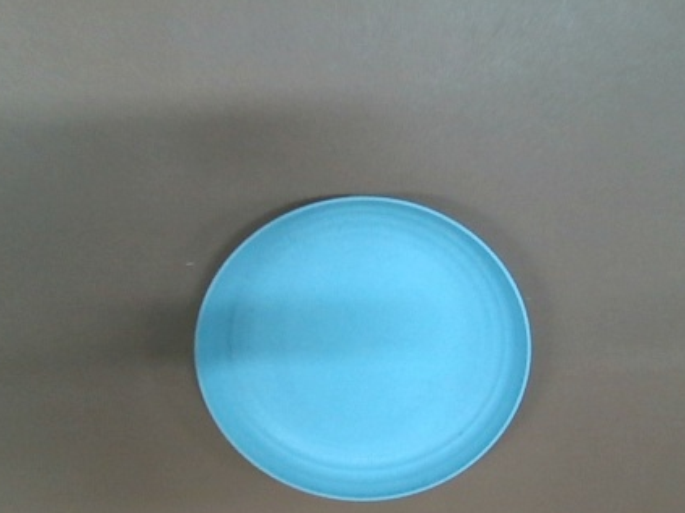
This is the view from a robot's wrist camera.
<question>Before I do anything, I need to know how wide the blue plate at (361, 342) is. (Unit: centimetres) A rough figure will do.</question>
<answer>about 20 centimetres</answer>
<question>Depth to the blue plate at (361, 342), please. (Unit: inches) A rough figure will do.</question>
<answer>about 15 inches</answer>
